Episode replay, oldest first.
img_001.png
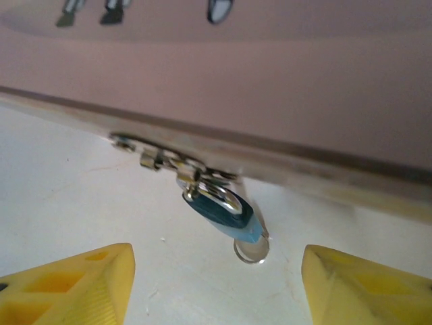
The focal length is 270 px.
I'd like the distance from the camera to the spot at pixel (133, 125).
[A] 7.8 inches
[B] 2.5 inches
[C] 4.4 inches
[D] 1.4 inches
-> B
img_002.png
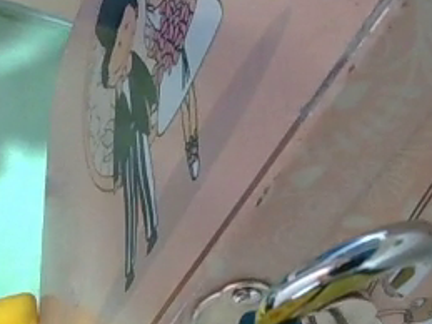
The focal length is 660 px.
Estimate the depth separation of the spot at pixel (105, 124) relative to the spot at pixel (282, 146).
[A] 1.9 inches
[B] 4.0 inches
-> B
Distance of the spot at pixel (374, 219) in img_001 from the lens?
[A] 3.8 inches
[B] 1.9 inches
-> A
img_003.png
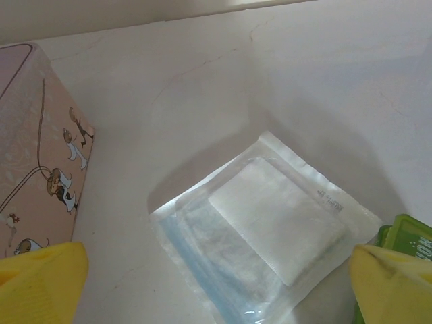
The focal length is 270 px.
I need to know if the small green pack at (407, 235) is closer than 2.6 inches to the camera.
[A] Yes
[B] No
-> B
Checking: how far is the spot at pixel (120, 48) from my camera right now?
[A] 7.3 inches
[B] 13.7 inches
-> B
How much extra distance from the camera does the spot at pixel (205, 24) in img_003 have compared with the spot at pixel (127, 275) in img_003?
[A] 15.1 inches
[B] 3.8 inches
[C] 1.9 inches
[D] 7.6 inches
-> D
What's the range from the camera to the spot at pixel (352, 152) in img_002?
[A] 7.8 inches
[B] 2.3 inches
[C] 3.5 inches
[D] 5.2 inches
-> C
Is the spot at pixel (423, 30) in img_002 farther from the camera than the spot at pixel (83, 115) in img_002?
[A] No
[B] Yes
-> A
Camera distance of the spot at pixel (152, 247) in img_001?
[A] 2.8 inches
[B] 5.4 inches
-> B
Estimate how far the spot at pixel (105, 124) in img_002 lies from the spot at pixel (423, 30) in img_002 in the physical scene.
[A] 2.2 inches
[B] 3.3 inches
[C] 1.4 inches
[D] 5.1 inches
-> D
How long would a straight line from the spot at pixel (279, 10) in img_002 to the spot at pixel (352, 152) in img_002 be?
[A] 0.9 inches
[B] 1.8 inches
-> A
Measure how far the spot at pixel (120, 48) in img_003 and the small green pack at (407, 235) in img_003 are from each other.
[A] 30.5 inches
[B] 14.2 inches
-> B
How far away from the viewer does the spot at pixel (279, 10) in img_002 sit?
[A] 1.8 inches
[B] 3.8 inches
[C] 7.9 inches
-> B
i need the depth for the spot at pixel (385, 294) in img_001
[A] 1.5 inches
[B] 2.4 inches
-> B
